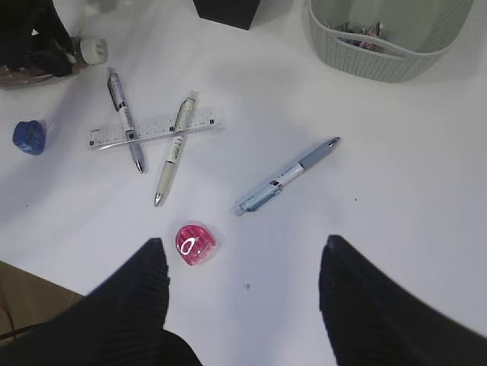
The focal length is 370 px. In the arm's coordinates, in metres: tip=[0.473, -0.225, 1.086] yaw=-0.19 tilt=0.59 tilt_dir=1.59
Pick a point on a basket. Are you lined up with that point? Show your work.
Basket: at (421, 28)
Where the gripper would land: (273, 231)
Error right in the picture ≈ 0.180 m
Error up in the picture ≈ 0.239 m
Picture right, in the arm's axes = (cos(yaw), sin(yaw)) = (cos(-0.19), sin(-0.19)) = (0.982, -0.189)
Picture up, in the arm's axes = (-sin(yaw), cos(yaw)) = (0.189, 0.982)
Move = error right · picture right + error up · picture up = 0.180 · (0.982, -0.189) + 0.239 · (0.189, 0.982) = (0.222, 0.201) m
New position = tip + move = (0.473, -0.225) + (0.222, 0.201) = (0.695, -0.024) m
Distance to move = √(0.222² + 0.201²) = 0.299 m
Lined up (within 0.02 m)? 0.299 ≥ 0.02, so no
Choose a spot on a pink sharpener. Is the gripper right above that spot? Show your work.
Pink sharpener: at (195, 242)
Where the gripper would land: (273, 231)
Error right in the picture ≈ -0.086 m
Error up in the picture ≈ -0.010 m
Picture right, in the arm's axes = (cos(yaw), sin(yaw)) = (cos(-0.19), sin(-0.19)) = (0.982, -0.189)
Picture up, in the arm's axes = (-sin(yaw), cos(yaw)) = (0.189, 0.982)
Move = error right · picture right + error up · picture up = -0.086 · (0.982, -0.189) + (-0.010) · (0.189, 0.982) = (-0.086, 0.006) m
New position = tip + move = (0.473, -0.225) + (-0.086, 0.006) = (0.387, -0.219) m
Distance to move = √((-0.086)² + 0.006²) = 0.086 m
Lined up (within 0.02 m)? 0.086 ≥ 0.02, so no
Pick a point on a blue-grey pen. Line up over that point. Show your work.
Blue-grey pen: at (272, 188)
Where the gripper would land: (273, 231)
Error right in the picture ≈ 0.000 m
Error up in the picture ≈ 0.048 m
Picture right, in the arm's axes = (cos(yaw), sin(yaw)) = (cos(-0.19), sin(-0.19)) = (0.982, -0.189)
Picture up, in the arm's axes = (-sin(yaw), cos(yaw)) = (0.189, 0.982)
Move = error right · picture right + error up · picture up = 0.000 · (0.982, -0.189) + 0.048 · (0.189, 0.982) = (0.009, 0.047) m
New position = tip + move = (0.473, -0.225) + (0.009, 0.047) = (0.482, -0.178) m
Distance to move = √(0.009² + 0.047²) = 0.048 m
Lined up before the move (within 0.02 m)? 0.048 ≥ 0.02, so no
